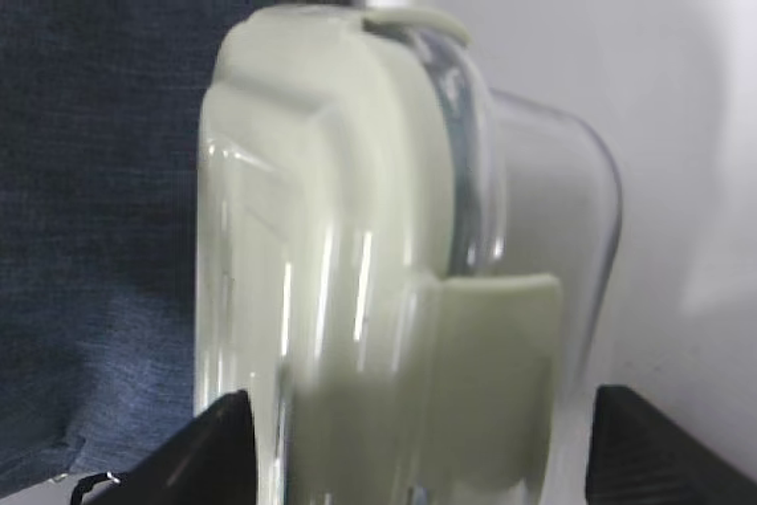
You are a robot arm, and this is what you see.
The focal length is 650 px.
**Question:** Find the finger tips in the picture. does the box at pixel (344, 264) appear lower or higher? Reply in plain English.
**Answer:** In the picture, the box at pixel (344, 264) appears higher than the finger tips.

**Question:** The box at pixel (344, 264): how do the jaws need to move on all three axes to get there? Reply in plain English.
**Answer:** The move is 0.5 inches left, 1.4 inches up and 0.3 inches back.

